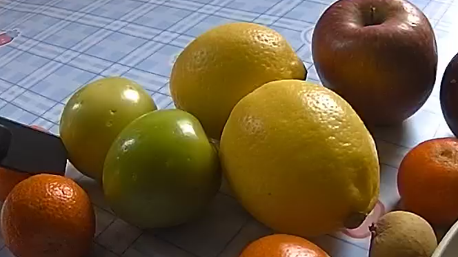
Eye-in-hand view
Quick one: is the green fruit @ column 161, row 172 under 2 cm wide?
No.

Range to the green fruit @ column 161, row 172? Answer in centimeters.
The depth is 17.8 cm.

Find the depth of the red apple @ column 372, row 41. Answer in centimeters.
Close to 22.3 cm.

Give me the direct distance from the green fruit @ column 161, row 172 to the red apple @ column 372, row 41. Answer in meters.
About 0.110 m, straight-line.

